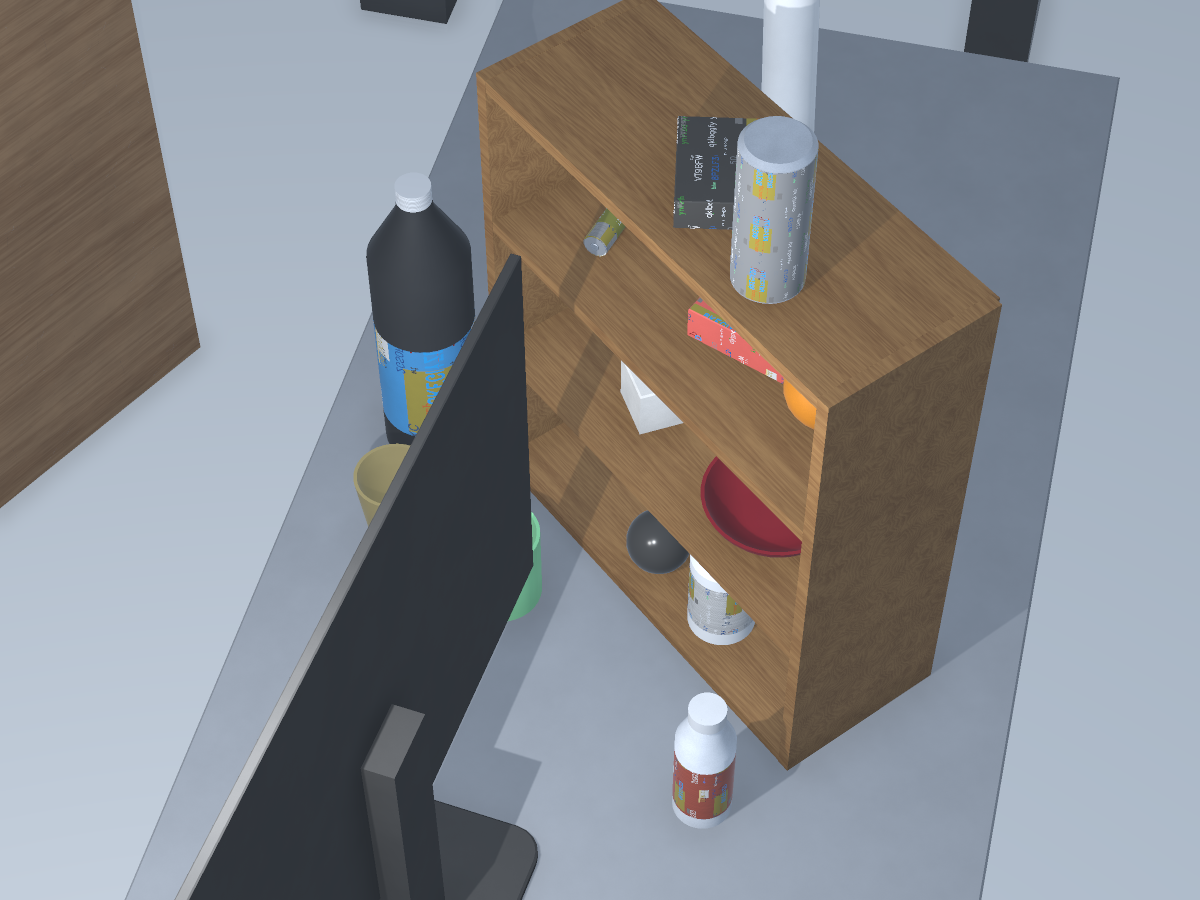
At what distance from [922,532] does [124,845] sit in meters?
1.383

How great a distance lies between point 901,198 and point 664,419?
52.4 centimetres

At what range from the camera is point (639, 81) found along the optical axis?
1.787 m

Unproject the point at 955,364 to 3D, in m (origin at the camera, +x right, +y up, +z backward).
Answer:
(0.248, 0.060, -1.658)

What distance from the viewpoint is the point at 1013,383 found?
220.6 cm

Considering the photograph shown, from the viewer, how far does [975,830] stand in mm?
1910

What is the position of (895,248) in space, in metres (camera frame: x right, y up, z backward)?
(0.209, 0.142, -1.678)

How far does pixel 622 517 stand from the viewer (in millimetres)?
2094

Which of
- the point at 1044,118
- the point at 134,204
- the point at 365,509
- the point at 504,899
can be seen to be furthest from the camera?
the point at 134,204

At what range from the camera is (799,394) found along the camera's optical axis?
5.676 feet

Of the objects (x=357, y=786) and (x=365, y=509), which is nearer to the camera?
(x=357, y=786)

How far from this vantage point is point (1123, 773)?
9.536ft

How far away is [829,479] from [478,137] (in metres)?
0.879

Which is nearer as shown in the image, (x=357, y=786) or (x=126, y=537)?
(x=357, y=786)

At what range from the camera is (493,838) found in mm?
1895

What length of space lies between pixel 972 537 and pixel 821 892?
15.02 inches

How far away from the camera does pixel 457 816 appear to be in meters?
1.907
